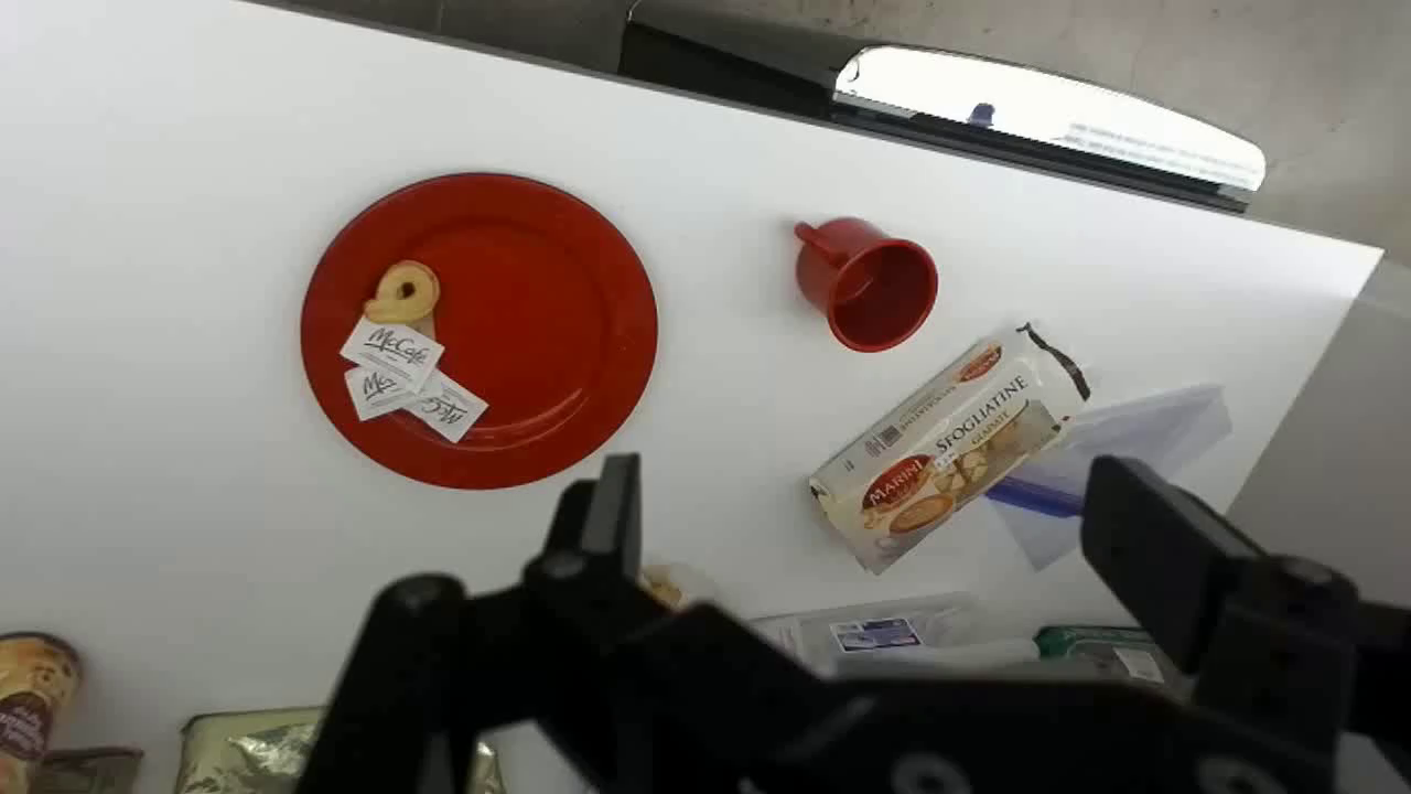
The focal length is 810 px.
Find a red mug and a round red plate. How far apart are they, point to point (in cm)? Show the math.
Red mug: pixel (870, 280), depth ≈ 68.8 cm
Round red plate: pixel (529, 297), depth ≈ 61.2 cm
Gap across the image ≈ 27.4 cm
Depth gap = 68.8 − 61.2 = 7.6 cm
Straight-line distance = √(gap across the image² + depth gap²) = √(27.4² + 7.6²) = 28.4 cm
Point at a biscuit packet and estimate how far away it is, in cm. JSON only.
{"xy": [947, 448], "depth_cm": 75.0}
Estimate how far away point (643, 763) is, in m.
0.099
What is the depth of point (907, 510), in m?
0.773
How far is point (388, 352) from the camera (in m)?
0.600
